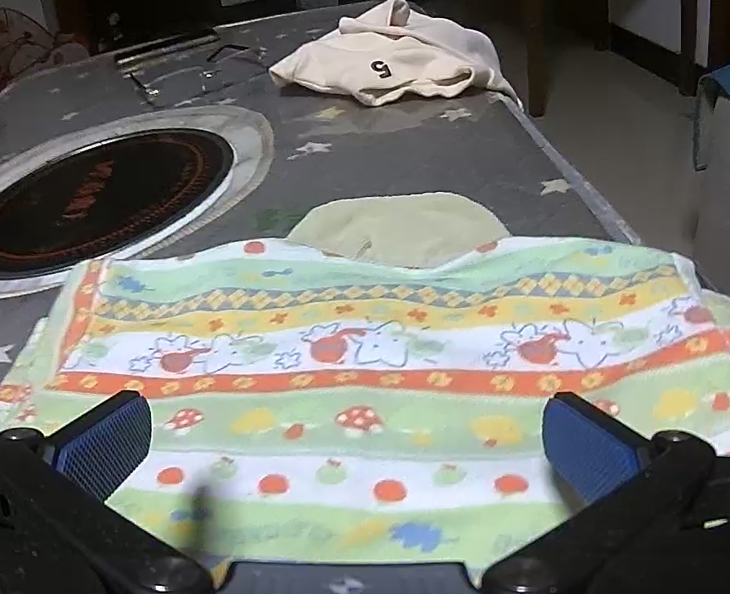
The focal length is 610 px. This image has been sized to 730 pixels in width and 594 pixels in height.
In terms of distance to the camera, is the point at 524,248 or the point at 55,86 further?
the point at 55,86

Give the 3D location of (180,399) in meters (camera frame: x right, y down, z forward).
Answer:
(-0.068, 0.039, 0.218)

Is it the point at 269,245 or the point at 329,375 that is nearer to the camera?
the point at 329,375

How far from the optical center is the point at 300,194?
37.8 centimetres

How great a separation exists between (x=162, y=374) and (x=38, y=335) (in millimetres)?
97

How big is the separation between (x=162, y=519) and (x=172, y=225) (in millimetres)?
245

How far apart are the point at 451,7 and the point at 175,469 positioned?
13.751 feet

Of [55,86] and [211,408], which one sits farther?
[55,86]

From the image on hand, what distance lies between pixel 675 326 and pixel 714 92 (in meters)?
0.995

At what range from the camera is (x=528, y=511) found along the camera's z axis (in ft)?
0.523

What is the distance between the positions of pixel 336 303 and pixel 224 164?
0.246 metres

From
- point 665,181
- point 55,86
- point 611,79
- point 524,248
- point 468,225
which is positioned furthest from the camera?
point 611,79

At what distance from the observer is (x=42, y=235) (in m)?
0.394

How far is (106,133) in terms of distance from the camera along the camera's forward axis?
1.804 ft

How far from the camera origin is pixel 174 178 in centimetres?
44.1

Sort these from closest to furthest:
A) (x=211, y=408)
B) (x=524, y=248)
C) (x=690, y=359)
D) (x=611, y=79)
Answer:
(x=690, y=359) < (x=211, y=408) < (x=524, y=248) < (x=611, y=79)

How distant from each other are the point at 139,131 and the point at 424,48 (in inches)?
11.10

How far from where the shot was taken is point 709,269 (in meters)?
1.092

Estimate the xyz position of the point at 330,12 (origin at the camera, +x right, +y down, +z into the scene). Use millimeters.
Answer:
(-53, -444, 878)

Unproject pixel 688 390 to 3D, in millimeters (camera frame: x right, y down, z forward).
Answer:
(106, 32, 178)

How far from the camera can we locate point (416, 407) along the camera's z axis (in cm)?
19.8

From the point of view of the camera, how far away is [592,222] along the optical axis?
1.018 ft

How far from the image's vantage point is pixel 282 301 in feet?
0.833
